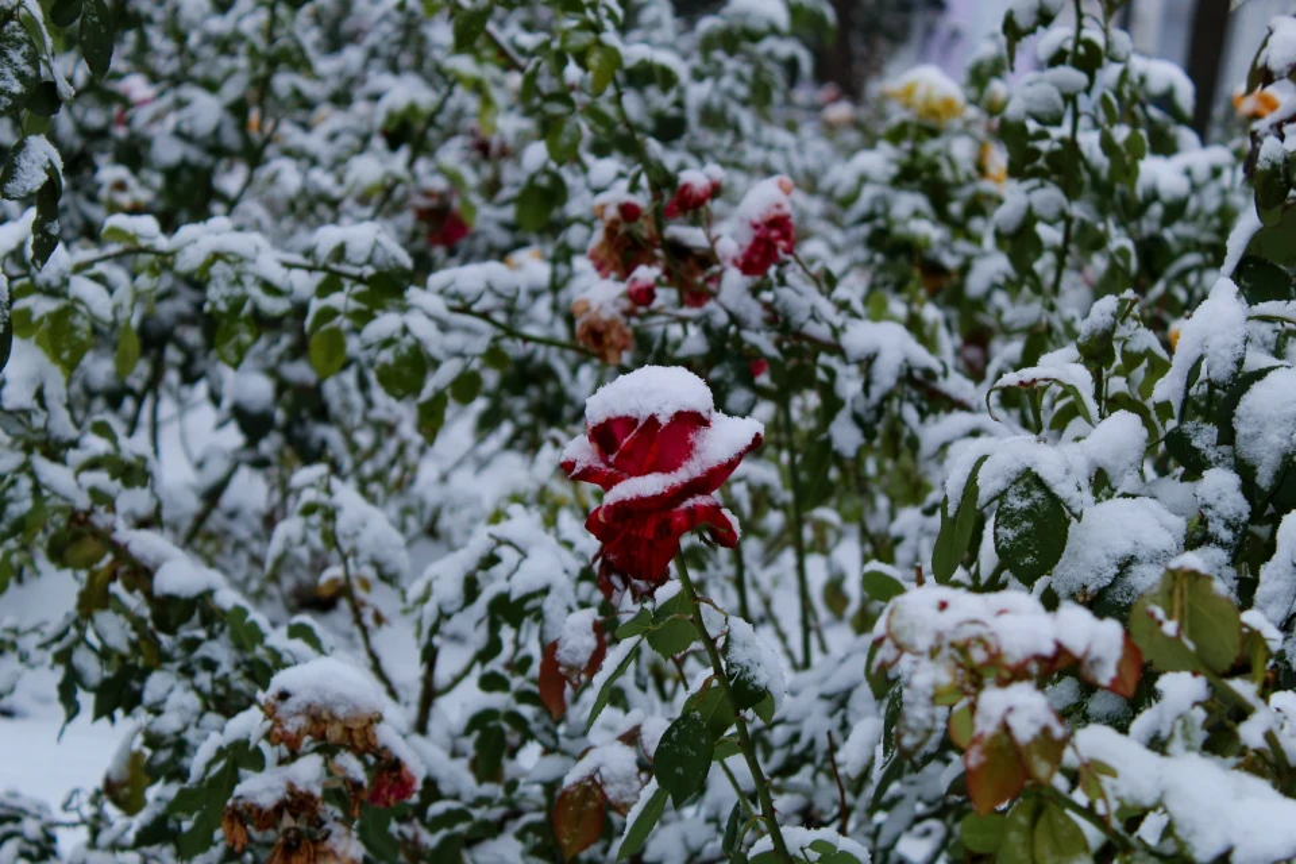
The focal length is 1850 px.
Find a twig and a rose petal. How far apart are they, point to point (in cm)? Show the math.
Twig: at (839, 783), depth ≈ 89.7 cm
Rose petal: at (690, 474), depth ≈ 66.2 cm
Difference in the image plane ≈ 17.3 cm
Depth difference = 89.7 − 66.2 = 23.5 cm
Straight-line distance = √(difference in the image plane² + depth difference²) = √(17.3² + 23.5²) = 29.2 cm
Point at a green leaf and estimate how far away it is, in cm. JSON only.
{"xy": [956, 529], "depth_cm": 68.4}
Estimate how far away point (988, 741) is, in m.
0.544
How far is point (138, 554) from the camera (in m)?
1.028
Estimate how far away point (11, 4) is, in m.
0.756
